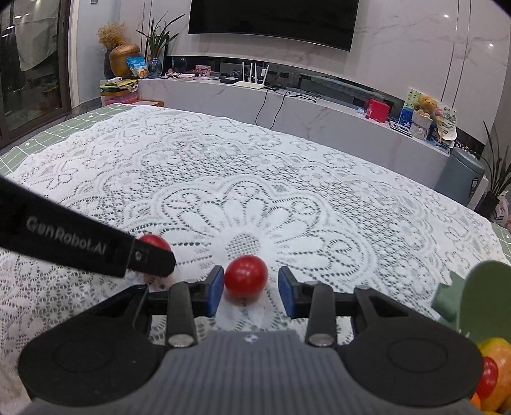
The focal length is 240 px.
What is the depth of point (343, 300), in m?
0.087
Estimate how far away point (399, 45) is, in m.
1.017
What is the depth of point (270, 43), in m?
1.363
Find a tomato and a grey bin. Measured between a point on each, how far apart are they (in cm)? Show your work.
Tomato: at (245, 277), depth: about 15.3 cm
Grey bin: at (456, 186), depth: about 95.4 cm
Offset across the image: about 115.3 cm
Depth offset = 95.4 - 15.3 = 80.1 cm
Total distance = sqrt(offset across the image^2 + depth offset^2) = sqrt(115.3^2 + 80.1^2) = 140.4 cm
